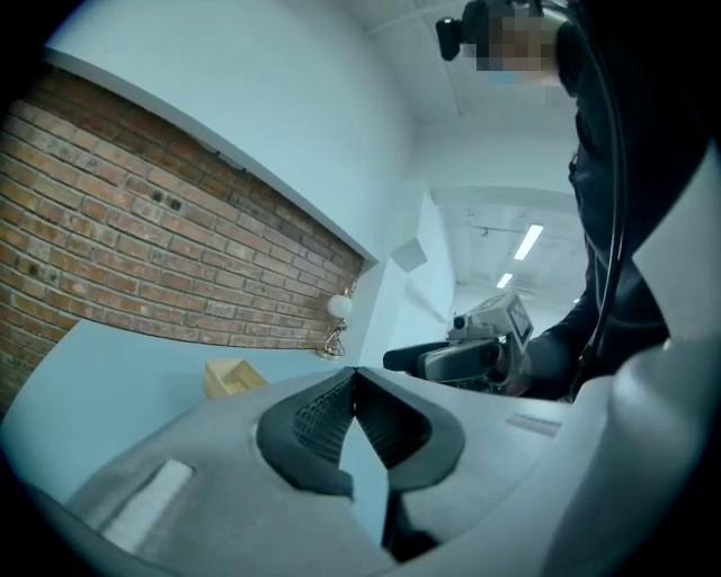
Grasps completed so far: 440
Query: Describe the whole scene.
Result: A fisheye view looks past a gripper with dark jaws toward a pale surface beside a brick wall. A small yellowish open box and a lamp-like object with a round white top are near the wall. On the right, a person in dark clothing is beside another gripper-like device, with ceiling lights in the background.
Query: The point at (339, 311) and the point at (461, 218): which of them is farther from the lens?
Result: The point at (461, 218).
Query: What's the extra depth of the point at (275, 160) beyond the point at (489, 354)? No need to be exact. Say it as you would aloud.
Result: Thirty-four centimetres.
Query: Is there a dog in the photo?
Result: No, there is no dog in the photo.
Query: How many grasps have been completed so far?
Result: So far, 440 grasps have been completed.
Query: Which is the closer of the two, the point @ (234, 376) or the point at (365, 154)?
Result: The point @ (234, 376).
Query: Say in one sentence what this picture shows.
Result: The picture shows a gripper's view of a room with a brick wall, a pale surface holding a small open box, and a person in dark clothes on the right.
